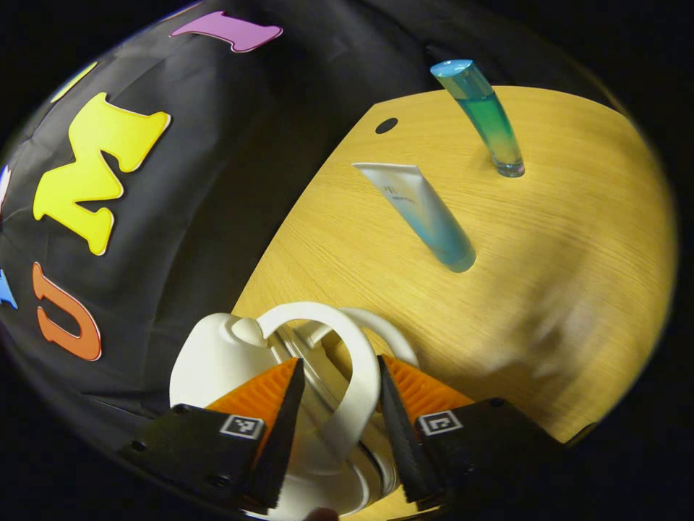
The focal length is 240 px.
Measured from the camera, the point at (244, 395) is 8.0 centimeters away.
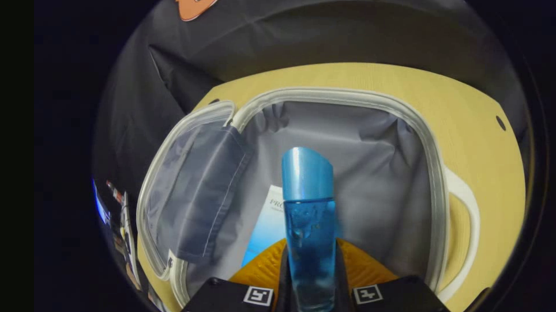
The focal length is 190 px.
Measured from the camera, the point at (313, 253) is 10.4 centimeters away.
